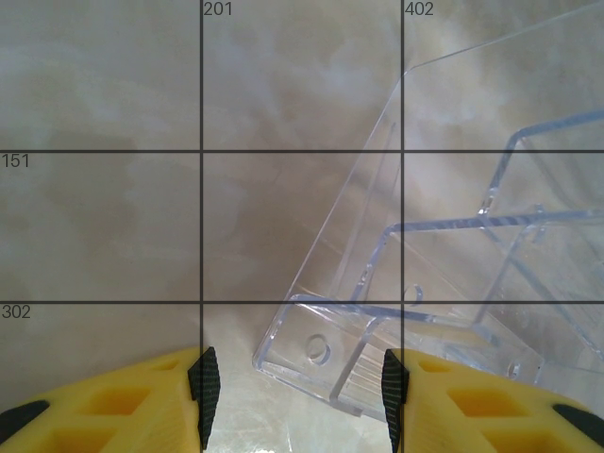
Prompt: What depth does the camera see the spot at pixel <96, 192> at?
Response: 3.0 in

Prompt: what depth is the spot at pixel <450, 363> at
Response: 3.1 in

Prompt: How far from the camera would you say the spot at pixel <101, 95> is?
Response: 3.0 in

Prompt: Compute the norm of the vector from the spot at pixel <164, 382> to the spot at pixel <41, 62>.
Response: 2.6 in

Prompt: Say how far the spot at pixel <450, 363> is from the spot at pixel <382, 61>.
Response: 3.4 in

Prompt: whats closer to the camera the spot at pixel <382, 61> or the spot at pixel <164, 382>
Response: the spot at pixel <164, 382>

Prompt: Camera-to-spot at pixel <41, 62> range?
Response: 2.8 in

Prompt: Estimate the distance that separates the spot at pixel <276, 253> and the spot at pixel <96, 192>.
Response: 1.8 in

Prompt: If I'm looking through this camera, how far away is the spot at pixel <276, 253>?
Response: 4.0 in

